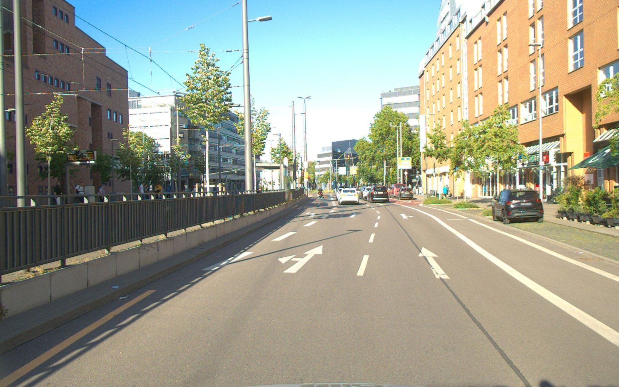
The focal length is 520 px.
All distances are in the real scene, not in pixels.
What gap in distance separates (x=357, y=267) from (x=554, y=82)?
1257 inches

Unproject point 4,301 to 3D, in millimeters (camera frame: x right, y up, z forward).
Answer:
(-3402, -1157, 5715)

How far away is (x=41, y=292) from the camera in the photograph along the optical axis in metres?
6.36

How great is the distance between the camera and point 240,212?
1969 cm

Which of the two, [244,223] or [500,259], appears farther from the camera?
[244,223]

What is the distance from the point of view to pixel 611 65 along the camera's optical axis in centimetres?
3018

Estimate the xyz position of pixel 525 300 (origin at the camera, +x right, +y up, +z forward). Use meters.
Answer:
(3.24, -1.61, 8.00)

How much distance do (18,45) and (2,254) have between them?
2520mm

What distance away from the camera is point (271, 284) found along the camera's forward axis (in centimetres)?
910

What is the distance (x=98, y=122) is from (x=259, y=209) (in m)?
57.3

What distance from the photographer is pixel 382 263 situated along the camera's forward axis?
1164 cm

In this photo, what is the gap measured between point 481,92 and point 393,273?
48754 millimetres

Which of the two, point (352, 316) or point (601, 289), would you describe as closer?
point (352, 316)

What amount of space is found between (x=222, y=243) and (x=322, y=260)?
12.2 ft

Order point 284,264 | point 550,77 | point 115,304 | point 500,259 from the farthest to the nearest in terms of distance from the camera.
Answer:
point 550,77
point 500,259
point 284,264
point 115,304

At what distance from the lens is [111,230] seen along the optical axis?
871 cm

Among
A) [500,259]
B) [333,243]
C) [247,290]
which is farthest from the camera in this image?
[333,243]

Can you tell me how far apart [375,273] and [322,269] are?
1140 mm

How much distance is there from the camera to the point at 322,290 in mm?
8485

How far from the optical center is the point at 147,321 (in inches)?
256

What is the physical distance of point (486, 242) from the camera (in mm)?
16515

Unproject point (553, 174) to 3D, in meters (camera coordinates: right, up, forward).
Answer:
(18.14, 1.12, 39.55)

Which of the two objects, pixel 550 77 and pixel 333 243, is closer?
pixel 333 243
